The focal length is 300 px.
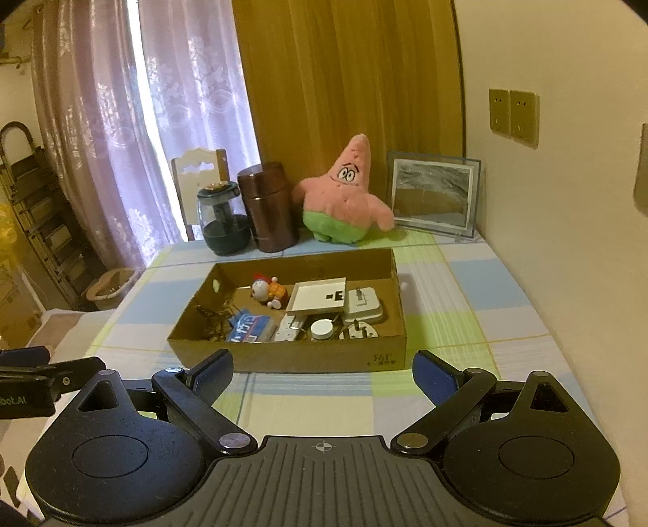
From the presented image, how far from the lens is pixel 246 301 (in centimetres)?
55.1

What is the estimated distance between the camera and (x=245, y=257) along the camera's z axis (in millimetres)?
698

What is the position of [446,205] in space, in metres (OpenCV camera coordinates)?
(0.271, -0.165, 0.620)

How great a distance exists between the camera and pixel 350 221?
24.44 inches

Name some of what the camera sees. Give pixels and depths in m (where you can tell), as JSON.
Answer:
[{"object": "white plug adapter", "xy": [365, 304], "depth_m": 0.456}, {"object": "white tray-like lid", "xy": [317, 298], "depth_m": 0.486}, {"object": "brown canister", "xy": [271, 207], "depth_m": 0.648}, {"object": "dark glass jar", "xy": [222, 220]}, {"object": "pink star plush", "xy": [344, 198], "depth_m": 0.607}, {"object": "shallow cardboard box", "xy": [282, 356], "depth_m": 0.381}]

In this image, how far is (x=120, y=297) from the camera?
5.369 ft

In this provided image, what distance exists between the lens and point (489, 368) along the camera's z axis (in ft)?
1.16

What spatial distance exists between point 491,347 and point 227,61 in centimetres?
164.4

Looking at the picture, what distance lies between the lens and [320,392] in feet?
1.23

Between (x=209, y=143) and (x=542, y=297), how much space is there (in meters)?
1.57

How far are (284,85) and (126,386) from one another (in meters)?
0.69

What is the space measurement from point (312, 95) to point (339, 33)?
0.16 meters

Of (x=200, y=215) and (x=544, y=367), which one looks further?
(x=200, y=215)

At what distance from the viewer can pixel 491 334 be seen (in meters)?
0.40

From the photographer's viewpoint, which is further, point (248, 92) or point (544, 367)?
point (248, 92)

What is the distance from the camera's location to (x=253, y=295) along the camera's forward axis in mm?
528

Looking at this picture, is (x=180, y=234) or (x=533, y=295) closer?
(x=533, y=295)

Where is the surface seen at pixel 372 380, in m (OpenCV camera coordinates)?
(0.063, 0.129, 0.377)
